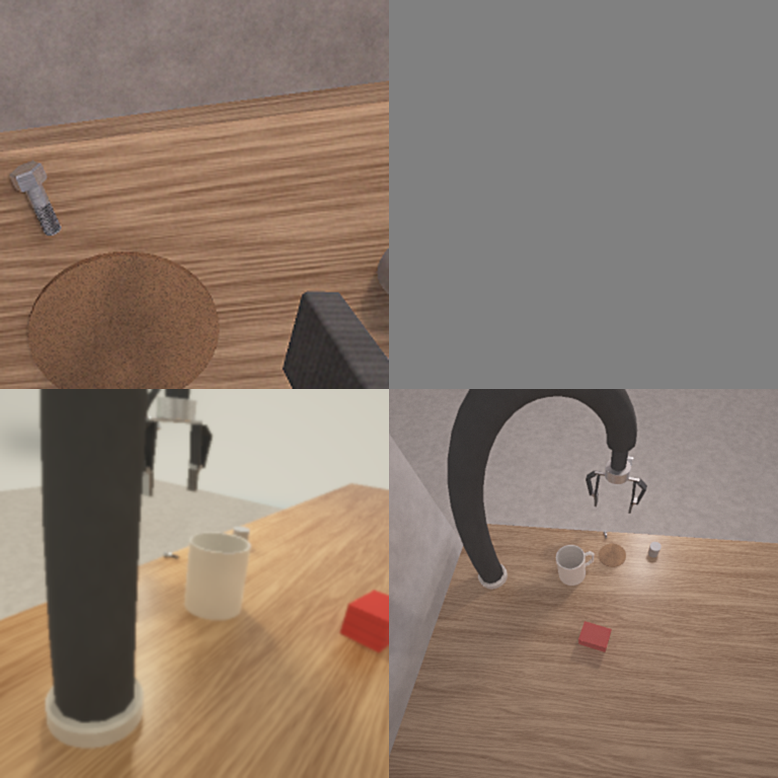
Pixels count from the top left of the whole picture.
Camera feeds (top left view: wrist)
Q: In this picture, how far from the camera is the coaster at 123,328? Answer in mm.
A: about 268 mm
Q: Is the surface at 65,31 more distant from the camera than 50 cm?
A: yes
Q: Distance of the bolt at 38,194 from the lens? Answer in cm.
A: about 22.4 cm
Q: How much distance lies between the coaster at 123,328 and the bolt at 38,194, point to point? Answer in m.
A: about 0.084 m
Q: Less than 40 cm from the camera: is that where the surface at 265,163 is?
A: yes
